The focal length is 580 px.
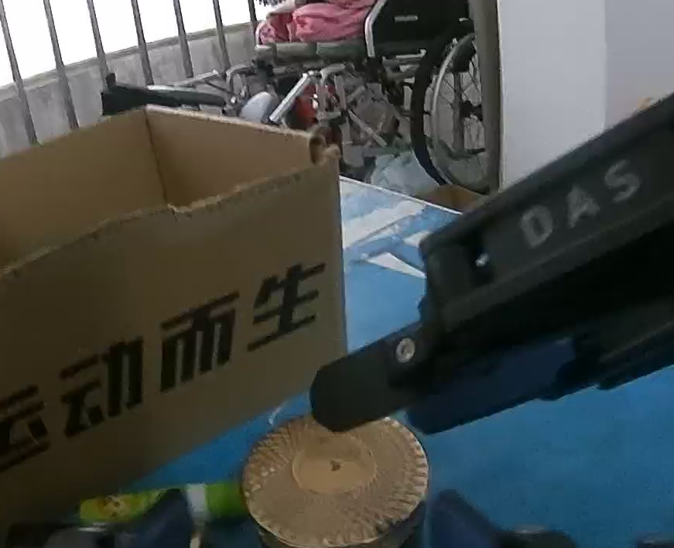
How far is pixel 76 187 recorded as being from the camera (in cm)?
37.8

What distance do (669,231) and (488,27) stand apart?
1.496m

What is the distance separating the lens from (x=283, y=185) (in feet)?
0.699

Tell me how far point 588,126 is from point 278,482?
3.916ft

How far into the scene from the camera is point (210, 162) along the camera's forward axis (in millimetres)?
328

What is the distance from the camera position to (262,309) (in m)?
0.232

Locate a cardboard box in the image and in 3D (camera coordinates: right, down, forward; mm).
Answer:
[10,333], at (-107, 17, 168)

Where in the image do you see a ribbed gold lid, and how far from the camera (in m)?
(337,486), 0.159 m

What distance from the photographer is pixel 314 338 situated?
0.258 meters

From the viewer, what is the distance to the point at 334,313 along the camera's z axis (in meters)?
0.258

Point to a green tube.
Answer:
(132, 507)

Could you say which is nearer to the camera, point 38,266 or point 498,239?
point 498,239

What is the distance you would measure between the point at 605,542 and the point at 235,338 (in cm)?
16.5

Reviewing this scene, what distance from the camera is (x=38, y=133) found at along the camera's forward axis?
5.908ft

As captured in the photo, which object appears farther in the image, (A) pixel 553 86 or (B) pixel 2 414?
(A) pixel 553 86

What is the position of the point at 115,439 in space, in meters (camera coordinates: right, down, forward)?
(-0.088, 0.064, 0.210)

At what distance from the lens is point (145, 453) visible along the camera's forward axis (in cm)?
22.4

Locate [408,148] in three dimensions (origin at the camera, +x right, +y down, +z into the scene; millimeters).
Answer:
(203, -355, 1598)

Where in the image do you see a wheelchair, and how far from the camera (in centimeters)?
(381,63), 142.7 centimeters

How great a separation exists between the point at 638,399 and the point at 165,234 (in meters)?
0.222

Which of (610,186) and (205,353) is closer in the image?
(610,186)
